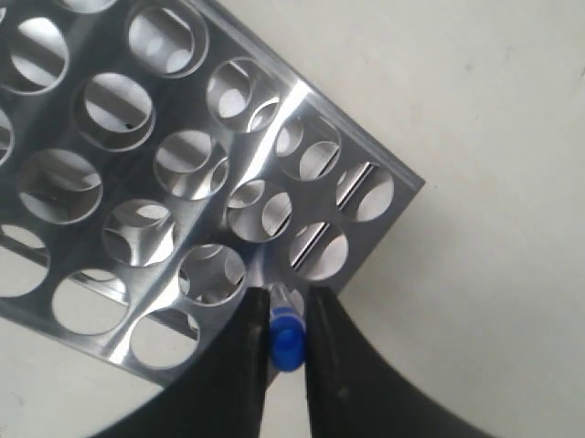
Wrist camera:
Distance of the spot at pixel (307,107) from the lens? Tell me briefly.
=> About 13.9 centimeters.
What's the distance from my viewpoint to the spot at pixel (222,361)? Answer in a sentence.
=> It's 8.0 centimeters away.
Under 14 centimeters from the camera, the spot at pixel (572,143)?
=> No
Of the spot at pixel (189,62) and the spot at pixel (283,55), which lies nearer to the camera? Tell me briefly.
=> The spot at pixel (189,62), I think.
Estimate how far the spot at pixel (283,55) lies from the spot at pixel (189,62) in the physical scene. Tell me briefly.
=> Roughly 9.9 centimeters.
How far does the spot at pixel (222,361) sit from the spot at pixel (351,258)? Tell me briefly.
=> 8.7 centimeters
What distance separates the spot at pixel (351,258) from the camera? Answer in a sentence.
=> I'd estimate 16.0 centimeters.
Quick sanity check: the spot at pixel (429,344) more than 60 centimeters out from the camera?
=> No
